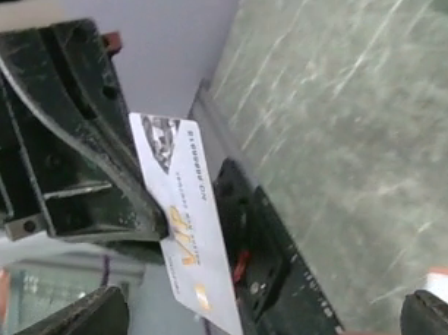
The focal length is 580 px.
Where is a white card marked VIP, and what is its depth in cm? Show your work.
Location: (188, 224)
Edge pixels: (162, 116), (213, 323)
Size in pixels = √((213 − 162)² + (323 − 116)²) = 213 px
Real size ≈ 8.4 cm
Depth = focal length × real size / size in pixels = 580 × 8.4 / 213 = 22.9 cm
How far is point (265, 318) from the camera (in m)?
0.492
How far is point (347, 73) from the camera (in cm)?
45.4
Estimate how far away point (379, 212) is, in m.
0.387
